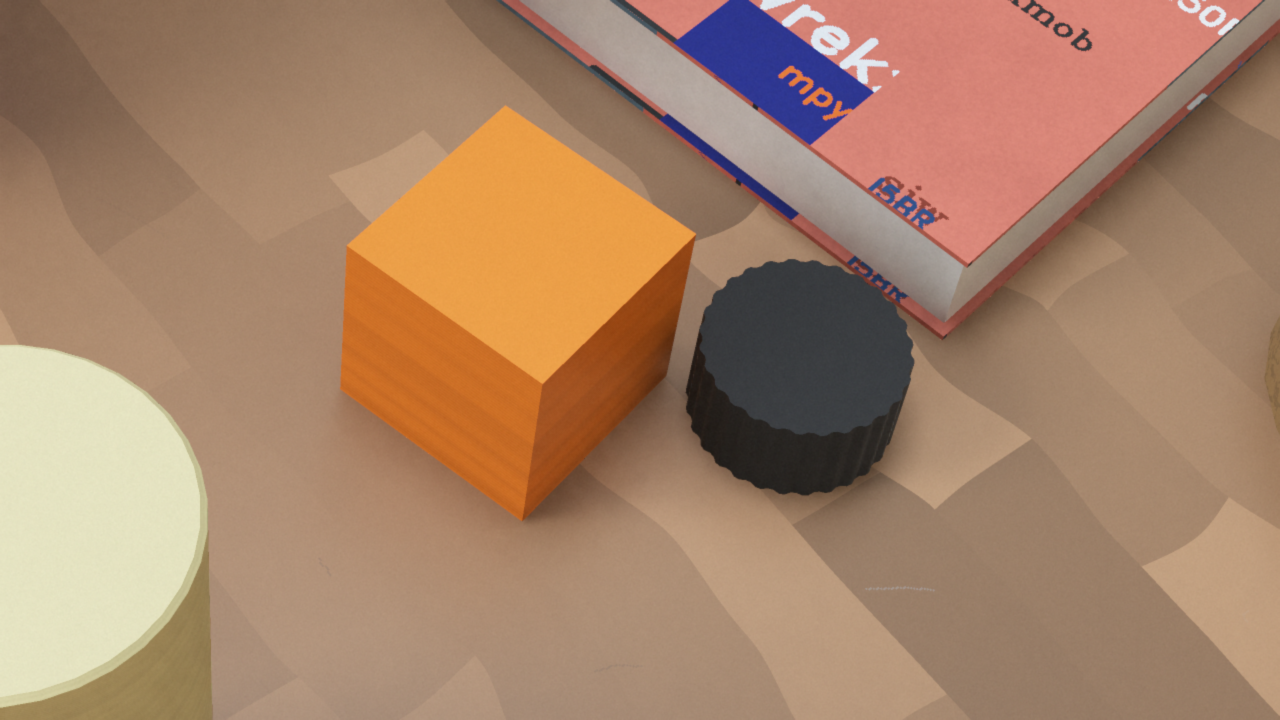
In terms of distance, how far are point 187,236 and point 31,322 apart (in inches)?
1.06

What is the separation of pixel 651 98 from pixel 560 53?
1.7cm

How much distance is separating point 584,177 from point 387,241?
1.17 inches

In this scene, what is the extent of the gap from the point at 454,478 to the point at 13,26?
106mm

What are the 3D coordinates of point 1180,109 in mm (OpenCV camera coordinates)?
(87, -40, 449)

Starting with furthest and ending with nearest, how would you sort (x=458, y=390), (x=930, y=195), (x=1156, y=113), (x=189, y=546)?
(x=1156, y=113), (x=930, y=195), (x=458, y=390), (x=189, y=546)

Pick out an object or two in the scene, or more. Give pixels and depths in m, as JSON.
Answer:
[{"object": "cap", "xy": [798, 376], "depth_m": 0.392}]

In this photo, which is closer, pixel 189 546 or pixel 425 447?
pixel 189 546

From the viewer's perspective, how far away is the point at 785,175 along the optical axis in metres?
0.42

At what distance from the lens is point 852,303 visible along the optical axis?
0.40 metres

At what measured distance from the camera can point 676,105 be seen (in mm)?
433

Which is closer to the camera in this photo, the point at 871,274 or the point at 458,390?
the point at 458,390

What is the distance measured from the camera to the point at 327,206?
419mm

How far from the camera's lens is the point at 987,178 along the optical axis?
1.352 feet

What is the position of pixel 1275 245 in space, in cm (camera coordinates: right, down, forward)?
(9.9, -1.8, 43.6)

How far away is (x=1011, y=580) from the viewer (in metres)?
0.39

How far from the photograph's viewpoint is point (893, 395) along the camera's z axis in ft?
1.28

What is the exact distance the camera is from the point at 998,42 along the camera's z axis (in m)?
0.43
